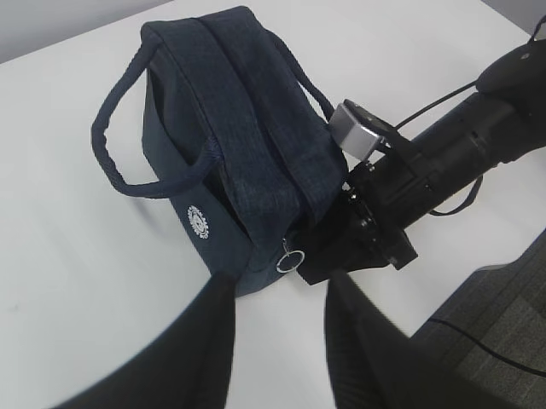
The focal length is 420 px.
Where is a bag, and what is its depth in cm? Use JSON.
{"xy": [247, 162], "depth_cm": 28.3}
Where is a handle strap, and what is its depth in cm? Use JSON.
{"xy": [162, 189], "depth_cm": 29.2}
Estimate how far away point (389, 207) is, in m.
0.316
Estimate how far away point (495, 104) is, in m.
0.314
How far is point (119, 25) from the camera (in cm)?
60.2
